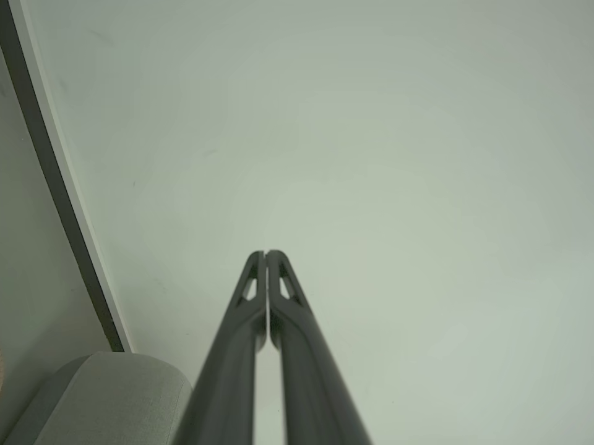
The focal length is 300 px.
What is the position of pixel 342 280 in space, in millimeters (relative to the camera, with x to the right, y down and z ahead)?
(117, 153, 800)

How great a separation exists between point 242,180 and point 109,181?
29.8cm

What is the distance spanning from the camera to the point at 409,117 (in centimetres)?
61.6

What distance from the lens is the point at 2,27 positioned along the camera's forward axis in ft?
1.533

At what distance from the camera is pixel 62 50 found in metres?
0.503

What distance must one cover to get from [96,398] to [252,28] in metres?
0.753

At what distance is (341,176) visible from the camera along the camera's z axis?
66.3 centimetres

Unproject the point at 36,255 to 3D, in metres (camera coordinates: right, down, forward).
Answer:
(-0.565, 0.071, 0.581)

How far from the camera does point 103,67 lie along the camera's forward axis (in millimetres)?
523

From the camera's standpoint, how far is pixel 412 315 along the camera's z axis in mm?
870

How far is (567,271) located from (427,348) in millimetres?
405

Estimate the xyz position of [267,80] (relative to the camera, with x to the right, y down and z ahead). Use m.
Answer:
(-0.055, -0.263, 0.562)

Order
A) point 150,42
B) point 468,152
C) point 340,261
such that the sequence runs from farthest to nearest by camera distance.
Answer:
point 340,261 > point 468,152 > point 150,42

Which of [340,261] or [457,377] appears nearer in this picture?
[340,261]

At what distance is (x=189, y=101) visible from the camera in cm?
56.6

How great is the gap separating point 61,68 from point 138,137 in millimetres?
181

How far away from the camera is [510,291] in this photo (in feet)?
2.740

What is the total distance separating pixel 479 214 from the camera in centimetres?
72.5

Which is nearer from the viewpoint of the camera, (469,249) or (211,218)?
(211,218)

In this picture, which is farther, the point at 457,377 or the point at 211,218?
the point at 457,377

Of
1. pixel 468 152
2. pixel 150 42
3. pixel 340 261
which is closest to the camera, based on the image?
pixel 150 42

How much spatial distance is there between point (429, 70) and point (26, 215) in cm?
83.9

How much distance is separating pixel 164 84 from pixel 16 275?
482mm
